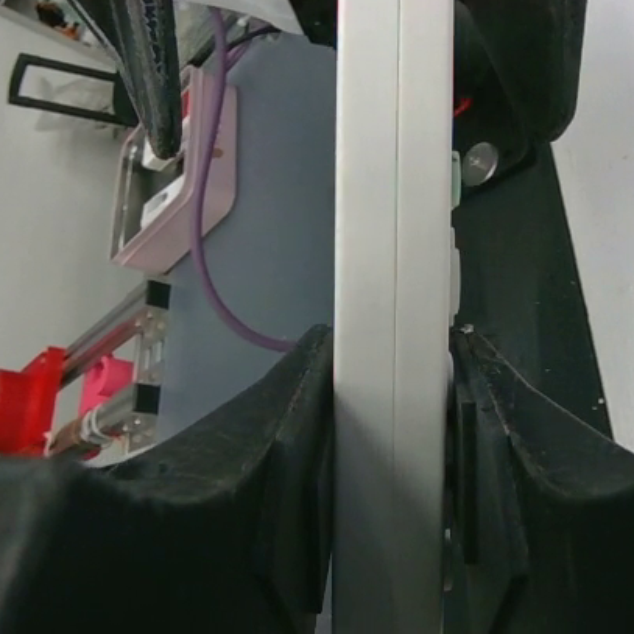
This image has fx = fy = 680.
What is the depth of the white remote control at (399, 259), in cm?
10.9
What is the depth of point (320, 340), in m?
0.133
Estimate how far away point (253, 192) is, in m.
0.688
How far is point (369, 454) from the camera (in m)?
0.110
